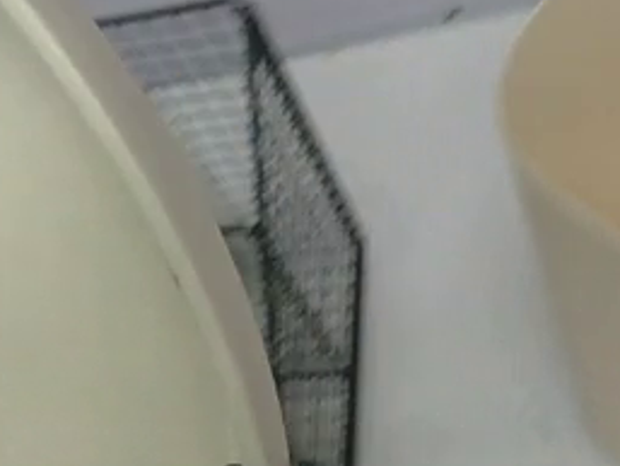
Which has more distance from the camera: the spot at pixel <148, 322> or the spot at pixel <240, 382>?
The spot at pixel <148, 322>.
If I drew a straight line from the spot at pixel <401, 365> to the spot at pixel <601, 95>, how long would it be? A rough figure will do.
~23 cm.
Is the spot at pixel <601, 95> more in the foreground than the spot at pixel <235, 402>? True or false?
False.
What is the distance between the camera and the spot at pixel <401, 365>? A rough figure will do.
~59 cm.
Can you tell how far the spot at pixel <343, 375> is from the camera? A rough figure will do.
~59 cm.
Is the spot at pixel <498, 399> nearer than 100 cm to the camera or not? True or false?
True.
